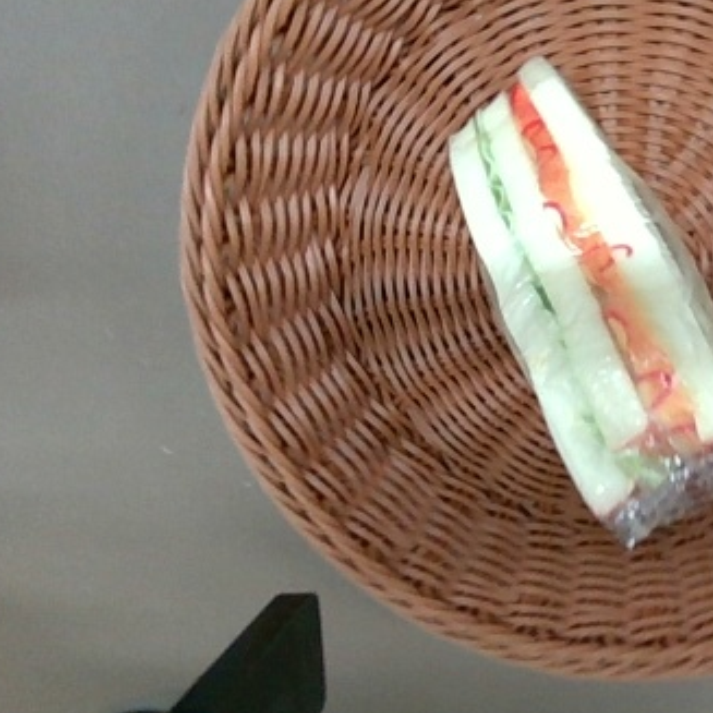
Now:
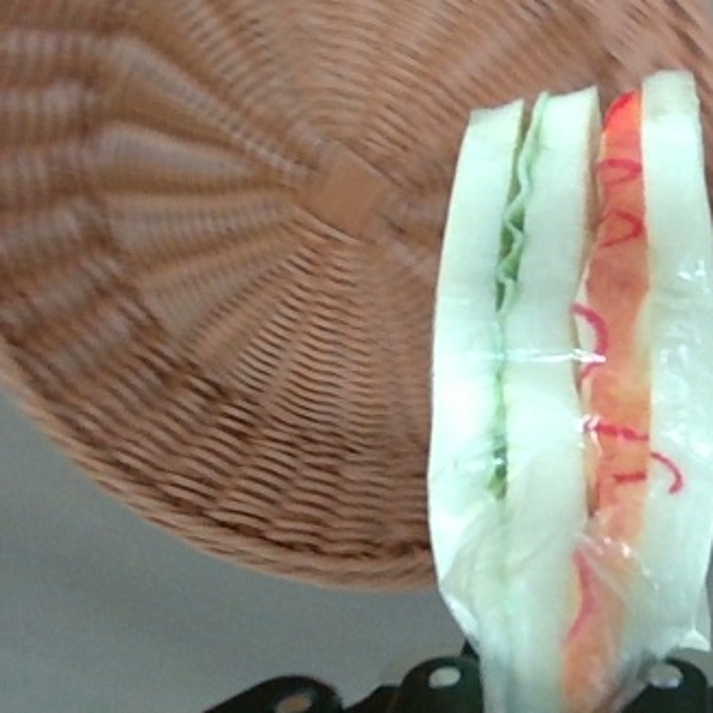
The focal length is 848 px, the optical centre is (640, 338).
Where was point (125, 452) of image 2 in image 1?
[461, 594]
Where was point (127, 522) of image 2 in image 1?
[435, 679]
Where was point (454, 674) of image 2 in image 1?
on the gripper
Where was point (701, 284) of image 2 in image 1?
moved
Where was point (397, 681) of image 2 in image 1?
on the gripper
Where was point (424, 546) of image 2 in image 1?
out of view
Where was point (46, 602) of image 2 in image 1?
out of view
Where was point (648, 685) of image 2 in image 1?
on the gripper
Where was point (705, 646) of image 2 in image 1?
moved
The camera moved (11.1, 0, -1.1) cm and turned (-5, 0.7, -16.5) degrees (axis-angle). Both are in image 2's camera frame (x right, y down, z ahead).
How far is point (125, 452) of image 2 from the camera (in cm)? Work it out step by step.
In image 1: (461, 594)
Lens distortion: small
With the camera's turn undone = (461, 594) rotated by (5, -0.7, 16.5) degrees = (400, 456)
Disparity in x = 400 - 125 = 275 px
Pixels from centre = 400 - 640 = -240 px
Depth = (focal length * move right - pixels from centre * move ahead) / disparity = (848 * 11.1 - (-240) * (-1.1)) / 275 = (9412.8 - 264) / 275 = 9148.8 / 275 = 33.3 cm
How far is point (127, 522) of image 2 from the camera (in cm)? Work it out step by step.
In image 1: (435, 679)
Lens distortion: small
With the camera's turn undone = (435, 679) rotated by (5, -0.7, 16.5) degrees = (354, 527)
Disparity in x = 354 - 127 = 227 px
Pixels from centre = 354 - 640 = -286 px
Depth = (focal length * move right - pixels from centre * move ahead) / disparity = (848 * 11.1 - (-286) * (-1.1)) / 227 = (9412.8 - 314.6) / 227 = 9098.2 / 227 = 40.1 cm
